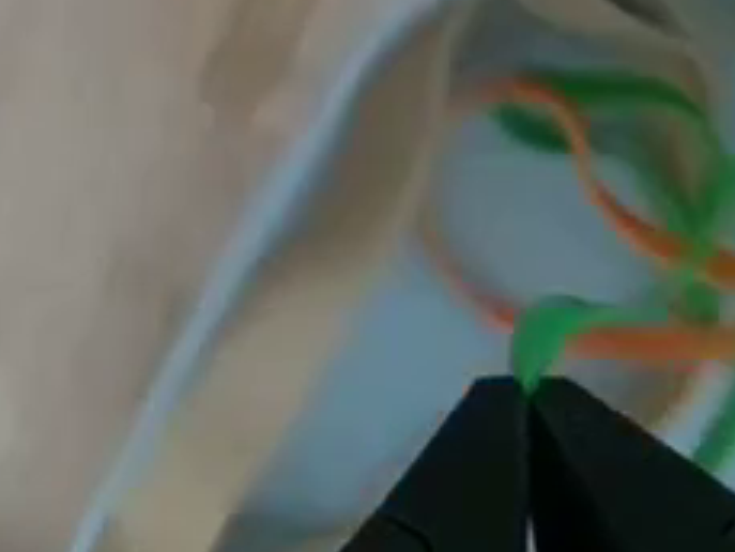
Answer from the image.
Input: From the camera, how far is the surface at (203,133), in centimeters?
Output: 17.2
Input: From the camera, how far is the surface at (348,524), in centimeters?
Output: 20.6
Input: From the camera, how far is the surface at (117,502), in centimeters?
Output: 19.9
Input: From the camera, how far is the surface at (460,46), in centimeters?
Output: 16.3
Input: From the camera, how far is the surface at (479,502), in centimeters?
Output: 7.6
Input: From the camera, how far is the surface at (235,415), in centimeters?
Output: 19.4
